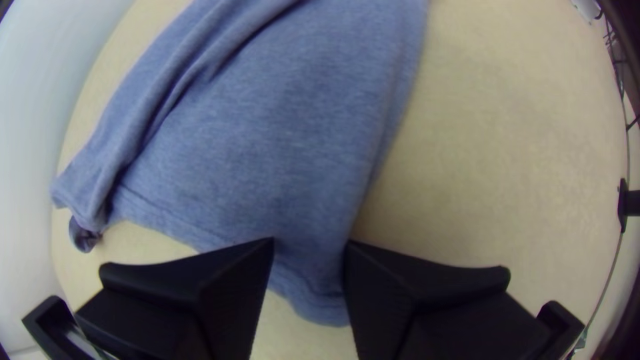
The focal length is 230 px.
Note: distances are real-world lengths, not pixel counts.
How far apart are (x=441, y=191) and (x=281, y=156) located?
0.272ft

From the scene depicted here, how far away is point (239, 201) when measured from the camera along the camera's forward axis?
0.388 feet

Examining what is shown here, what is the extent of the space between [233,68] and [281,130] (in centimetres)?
5.3

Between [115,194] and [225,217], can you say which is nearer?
[225,217]

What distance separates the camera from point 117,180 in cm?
14.4

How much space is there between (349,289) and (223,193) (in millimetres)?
81

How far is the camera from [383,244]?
0.349 feet

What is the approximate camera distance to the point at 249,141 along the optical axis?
0.384 ft

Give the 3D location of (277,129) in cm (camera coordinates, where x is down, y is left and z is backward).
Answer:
(-2.8, 1.4, -11.4)

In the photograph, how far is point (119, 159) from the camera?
13.6 cm

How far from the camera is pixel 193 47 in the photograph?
122 mm

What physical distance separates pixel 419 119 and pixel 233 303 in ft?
0.38

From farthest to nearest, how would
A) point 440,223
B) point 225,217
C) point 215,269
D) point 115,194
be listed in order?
point 115,194 → point 225,217 → point 440,223 → point 215,269

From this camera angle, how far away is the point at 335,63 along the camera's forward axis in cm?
10.7

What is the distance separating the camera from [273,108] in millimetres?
114

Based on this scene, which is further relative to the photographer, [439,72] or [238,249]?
[439,72]

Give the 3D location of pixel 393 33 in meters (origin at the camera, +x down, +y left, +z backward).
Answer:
(-0.083, -0.049, -0.100)

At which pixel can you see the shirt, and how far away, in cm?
[306,134], 11.1 cm
